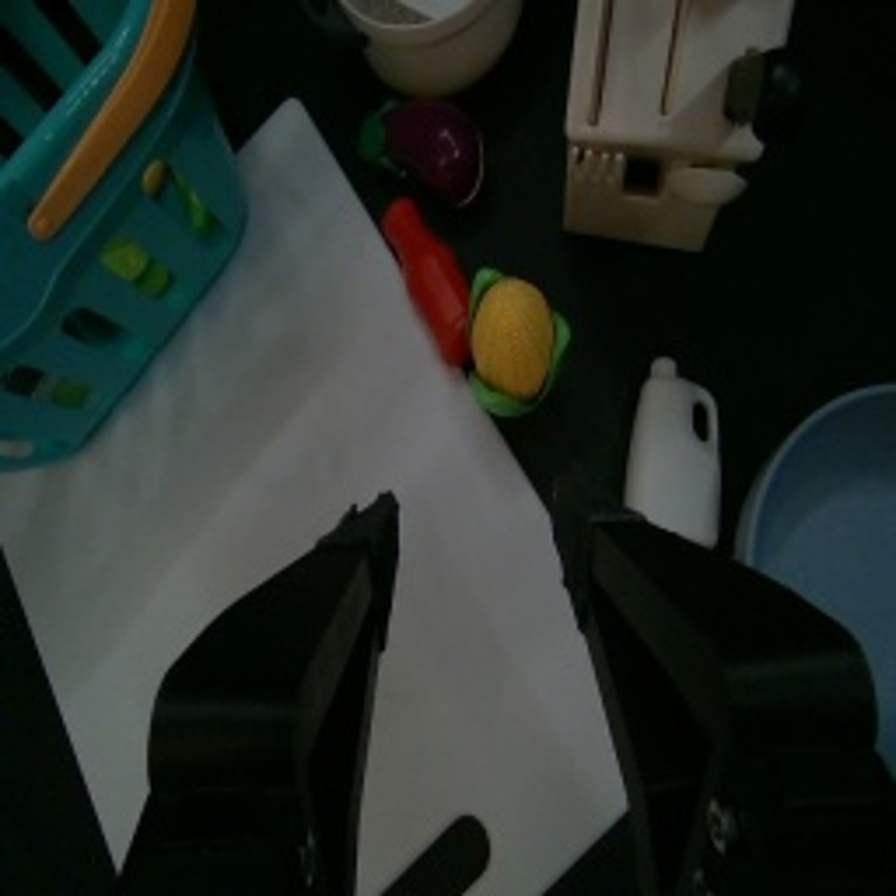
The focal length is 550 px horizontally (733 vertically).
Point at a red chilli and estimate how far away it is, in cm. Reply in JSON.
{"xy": [432, 285], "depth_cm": 25.3}
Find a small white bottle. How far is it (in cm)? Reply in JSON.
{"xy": [673, 460], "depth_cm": 22.3}
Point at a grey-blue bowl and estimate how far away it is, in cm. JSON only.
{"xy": [824, 530], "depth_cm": 23.4}
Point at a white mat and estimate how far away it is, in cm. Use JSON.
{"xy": [225, 540], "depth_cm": 27.9}
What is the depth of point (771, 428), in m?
0.241
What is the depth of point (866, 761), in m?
0.070
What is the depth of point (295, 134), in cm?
30.9
